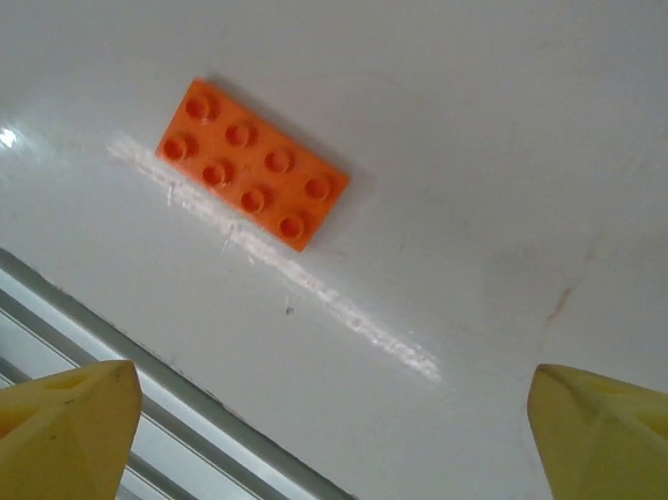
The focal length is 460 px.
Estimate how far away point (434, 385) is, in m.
0.175
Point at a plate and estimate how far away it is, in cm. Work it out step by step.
Location: (251, 163)
Edge pixels: (175, 113), (326, 215)
Size in the image = sqrt((326 - 175)^2 + (215 - 113)^2) = 182 px
True size: about 6.3 cm
Depth = focal length * true size / size in the image = 460 * 6.3 / 182 = 15.9 cm
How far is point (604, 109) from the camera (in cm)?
14.6
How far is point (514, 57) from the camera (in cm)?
14.7
